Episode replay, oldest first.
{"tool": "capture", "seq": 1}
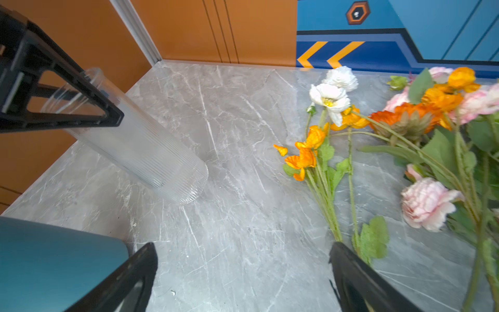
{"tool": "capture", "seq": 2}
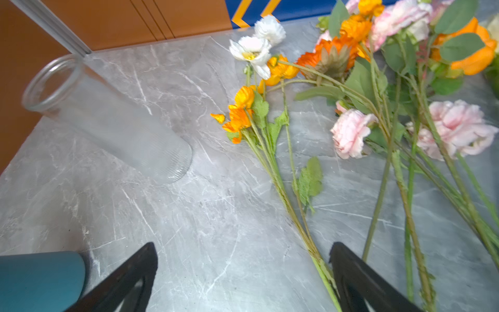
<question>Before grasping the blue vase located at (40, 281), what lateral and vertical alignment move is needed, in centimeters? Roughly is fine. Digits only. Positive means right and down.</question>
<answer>(-27, 17)</answer>
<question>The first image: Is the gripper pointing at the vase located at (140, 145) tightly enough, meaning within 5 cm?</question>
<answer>No.</answer>
